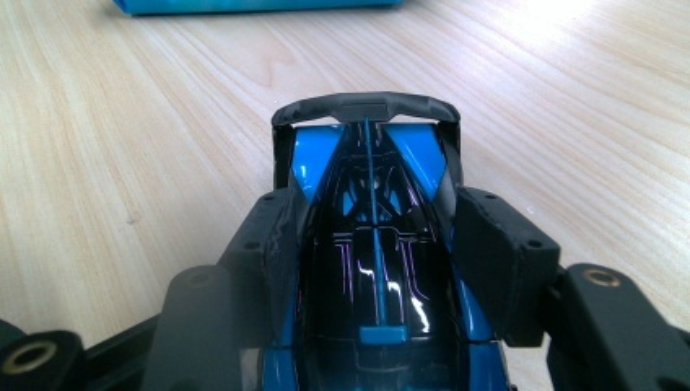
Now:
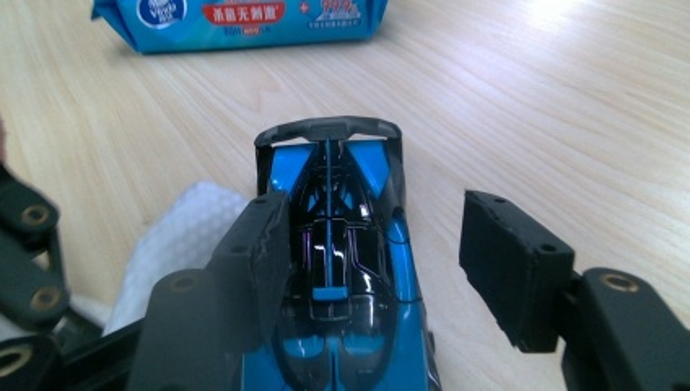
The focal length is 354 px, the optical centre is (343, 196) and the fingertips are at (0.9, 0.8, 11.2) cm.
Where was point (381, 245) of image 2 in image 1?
[443, 264]
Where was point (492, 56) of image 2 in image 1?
[545, 28]
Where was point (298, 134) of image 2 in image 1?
[326, 112]
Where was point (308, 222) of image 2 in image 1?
[346, 230]
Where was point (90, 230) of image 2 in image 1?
[62, 229]
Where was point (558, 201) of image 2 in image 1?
[645, 208]
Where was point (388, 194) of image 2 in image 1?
[445, 195]
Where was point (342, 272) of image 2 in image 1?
[399, 307]
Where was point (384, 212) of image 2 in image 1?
[442, 219]
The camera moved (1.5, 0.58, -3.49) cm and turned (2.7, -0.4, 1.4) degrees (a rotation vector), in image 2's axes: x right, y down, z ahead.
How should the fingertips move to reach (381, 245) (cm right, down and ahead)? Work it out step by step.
In image 1: (443, 264)
Lens distortion: small
Without the rotation = (443, 264) rotated by (-2.7, 0.4, -1.4) degrees = (449, 279)
Disparity in x = 449 - 381 = 68 px
Pixels from centre = 449 - 343 = 106 px
Depth = (focal length * move right - pixels from centre * move ahead) / disparity = (354 * 1.5 - 106 * (-3.49)) / 68 = (531 - (-369.94)) / 68 = 900.94 / 68 = 13.2 cm
Right of the camera = (x - centre x) * depth / focal length = (381 - 343) * 13.2 / 354 = 1.4 cm
Down from the camera = (y - centre y) * depth / focal length = (245 - 196) * 13.2 / 354 = 1.8 cm
From the fingertips = (right, down, depth) - fingertips = (1.4, 1.8, 13.2) - (0.9, 0.8, 11.2) = (0.5, 1.0, 2.0) cm
If I closed now, would that point be between the fingertips? no
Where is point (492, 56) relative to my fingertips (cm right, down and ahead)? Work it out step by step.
In image 1: (545, 28)
Lens distortion: small
Without the rotation = (545, 28) rotated by (-2.7, 0.4, -1.4) degrees = (540, 43)
Disparity in x = 540 - 492 = 48 px
Pixels from centre = 540 - 343 = 197 px
Depth = (focal length * move right - pixels from centre * move ahead) / disparity = (354 * 1.5 - 197 * (-3.49)) / 48 = (531 - (-687.53)) / 48 = 1218.53 / 48 = 25.4 cm
Right of the camera = (x - centre x) * depth / focal length = (492 - 343) * 25.4 / 354 = 10.7 cm
Down from the camera = (y - centre y) * depth / focal length = (56 - 196) * 25.4 / 354 = -10.0 cm
From the fingertips = (right, down, depth) - fingertips = (10.7, -10.0, 25.4) - (0.9, 0.8, 11.2) = (9.8, -10.8, 14.2) cm
If I closed now, would that point be between the fingertips? no
